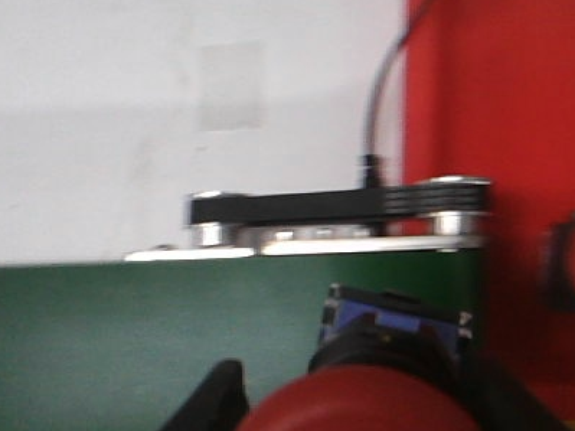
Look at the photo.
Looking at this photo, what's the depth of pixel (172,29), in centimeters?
~34.3 cm

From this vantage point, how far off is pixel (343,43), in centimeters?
~33.0 cm

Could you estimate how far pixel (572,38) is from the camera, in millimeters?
~314 mm

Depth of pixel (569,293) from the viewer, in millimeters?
~257 mm

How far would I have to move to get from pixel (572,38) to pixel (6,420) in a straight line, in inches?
~10.9 in

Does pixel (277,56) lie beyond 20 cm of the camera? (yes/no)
yes

